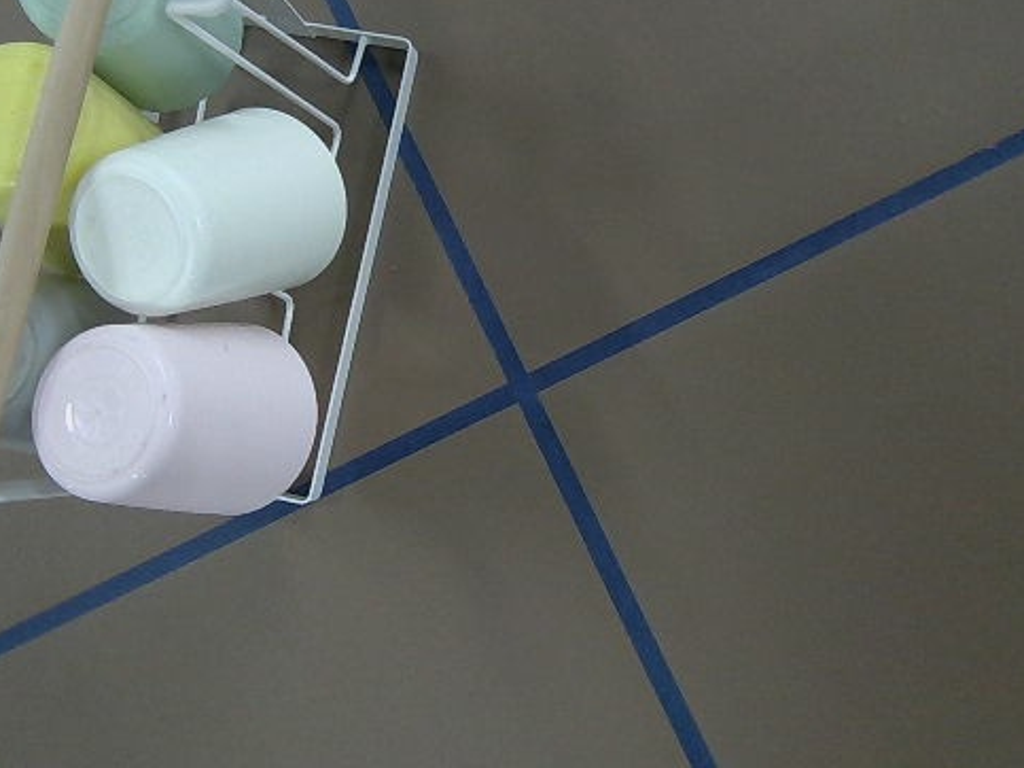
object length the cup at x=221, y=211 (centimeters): 10.1
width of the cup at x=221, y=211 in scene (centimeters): 6.2
